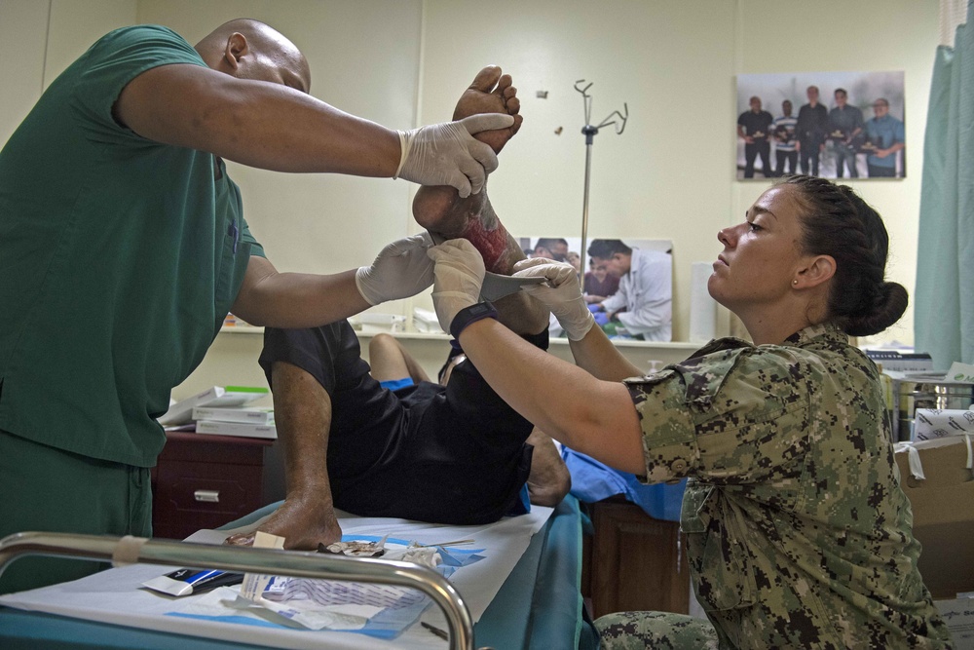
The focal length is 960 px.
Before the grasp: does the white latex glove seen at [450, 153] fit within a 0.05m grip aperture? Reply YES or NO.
NO
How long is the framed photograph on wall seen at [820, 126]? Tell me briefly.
Somewhere around 0.60m.
